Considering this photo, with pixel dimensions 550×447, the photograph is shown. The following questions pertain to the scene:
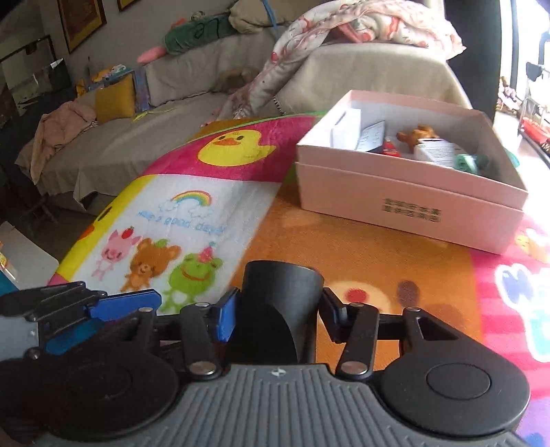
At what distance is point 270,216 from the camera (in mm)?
245

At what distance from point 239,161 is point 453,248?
27.8 centimetres

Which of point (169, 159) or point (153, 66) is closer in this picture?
point (169, 159)

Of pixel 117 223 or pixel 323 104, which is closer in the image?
pixel 117 223

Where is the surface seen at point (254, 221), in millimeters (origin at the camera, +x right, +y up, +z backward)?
(-22, 10, -243)

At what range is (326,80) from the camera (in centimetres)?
39.2

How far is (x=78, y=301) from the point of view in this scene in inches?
5.05

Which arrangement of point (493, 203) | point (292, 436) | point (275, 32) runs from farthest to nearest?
1. point (275, 32)
2. point (493, 203)
3. point (292, 436)

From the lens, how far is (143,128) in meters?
0.850

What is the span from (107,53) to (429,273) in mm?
2218

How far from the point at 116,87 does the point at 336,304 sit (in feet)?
5.533

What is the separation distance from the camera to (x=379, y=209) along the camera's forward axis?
200mm

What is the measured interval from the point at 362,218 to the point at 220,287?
0.132 meters

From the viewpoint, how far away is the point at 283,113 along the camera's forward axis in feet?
1.462

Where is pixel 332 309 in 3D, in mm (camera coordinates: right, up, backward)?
(23, -33, -106)

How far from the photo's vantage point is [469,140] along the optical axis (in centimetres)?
26.2

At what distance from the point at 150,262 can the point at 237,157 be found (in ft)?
0.630

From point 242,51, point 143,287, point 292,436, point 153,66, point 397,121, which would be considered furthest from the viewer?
point 153,66

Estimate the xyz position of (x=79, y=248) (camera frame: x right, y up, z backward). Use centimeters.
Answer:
(-25.7, -2.1, -25.8)

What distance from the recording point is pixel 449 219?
0.172 meters

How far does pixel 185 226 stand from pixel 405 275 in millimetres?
209

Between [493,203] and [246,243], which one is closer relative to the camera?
[493,203]

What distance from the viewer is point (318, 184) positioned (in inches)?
8.41
